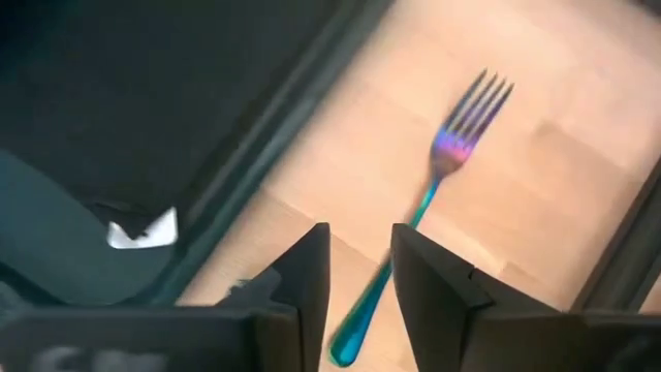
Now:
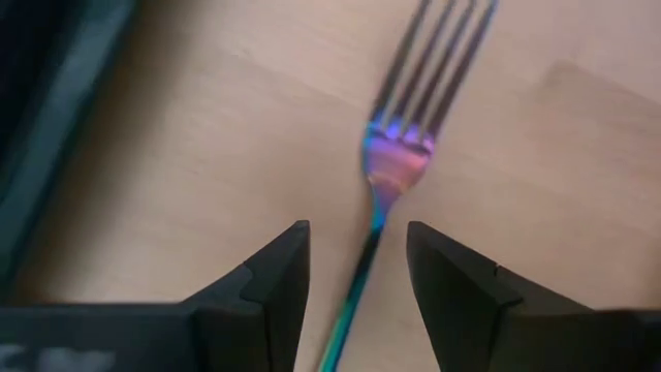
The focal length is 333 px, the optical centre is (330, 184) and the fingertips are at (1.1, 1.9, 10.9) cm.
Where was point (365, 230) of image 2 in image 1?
[426, 190]
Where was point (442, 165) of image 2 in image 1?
[473, 169]
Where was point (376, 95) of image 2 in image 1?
[445, 119]
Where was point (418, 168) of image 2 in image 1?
[461, 161]
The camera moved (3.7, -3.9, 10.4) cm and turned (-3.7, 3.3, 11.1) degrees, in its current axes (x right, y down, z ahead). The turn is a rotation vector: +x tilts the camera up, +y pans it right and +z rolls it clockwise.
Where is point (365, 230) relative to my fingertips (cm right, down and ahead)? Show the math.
In image 1: (426, 190)
Lens distortion: small
Without the rotation = (426, 190) rotated by (3.7, -3.3, -11.1) degrees = (403, 152)
Parallax in y = 152 - 230 = -78 px
Pixels from centre = 152 - 184 = -32 px
Depth = (focal length * move down - pixels from centre * move ahead) / parallax = (333 * (-3.9) - (-32) * 10.4) / (-78) = (-1298.7 - (-332.8)) / (-78) = -965.9 / (-78) = 12.4 cm
Right of the camera = (x - centre x) * depth / focal length = (365 - 330) * 12.4 / 333 = 1.3 cm
Down from the camera = (y - centre y) * depth / focal length = (230 - 184) * 12.4 / 333 = 1.7 cm
From the fingertips = (right, down, depth) - fingertips = (1.3, 1.7, 12.4) - (1.1, 1.9, 10.9) = (0.2, -0.2, 1.5) cm
Would the fingertips close on that exact spot? maybe
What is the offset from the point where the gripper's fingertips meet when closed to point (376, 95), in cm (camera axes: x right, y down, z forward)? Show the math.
In image 1: (445, 119)
Lens distortion: small, but the point shifts too little to triangulate reliably
Depth: about 11.8 cm
Right of the camera = (x - centre x) * depth / focal length = (376 - 330) * 11.8 / 333 = 1.6 cm
Down from the camera = (y - centre y) * depth / focal length = (95 - 184) * 11.8 / 333 = -3.2 cm
From the fingertips = (right, down, depth) - fingertips = (1.6, -3.2, 11.8) - (1.1, 1.9, 10.9) = (0.5, -5.1, 0.9) cm
Would the fingertips close on that exact spot? no
